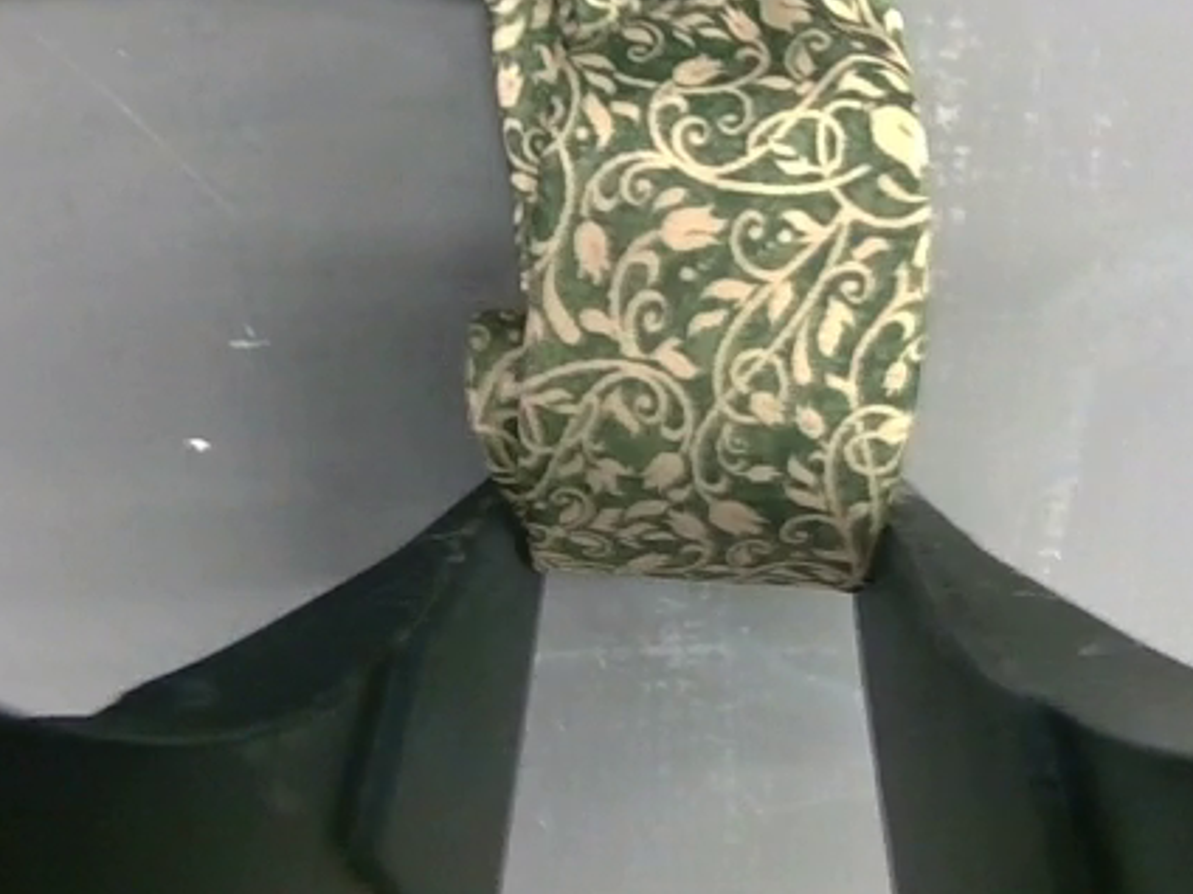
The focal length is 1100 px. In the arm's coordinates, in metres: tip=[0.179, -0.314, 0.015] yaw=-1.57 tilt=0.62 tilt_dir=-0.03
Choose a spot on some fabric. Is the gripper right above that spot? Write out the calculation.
Fabric: pixel (693, 397)
Spot straight below the gripper: (693, 491)
Offset right in the image ≈ 0.000 m
Offset up in the image ≈ 0.022 m
Image right, in the arm's axes = (cos(yaw), sin(yaw)) = (cos(-1.57), sin(-1.57)) = (0.001, -1.000)
Image up, in the arm's axes = (-sin(yaw), cos(yaw)) = (1.000, 0.001)
Move = offset right · image right + offset up · image up = 0.000 · (0.001, -1.000) + 0.022 · (1.000, 0.001) = (0.022, 0.000) m
New position = tip + move = (0.179, -0.314) + (0.022, 0.000) = (0.201, -0.314) m
Distance to move = √(0.022² + 0.000²) = 0.022 m
Lined up (within 0.02 m)? 0.022 ≥ 0.02, so no
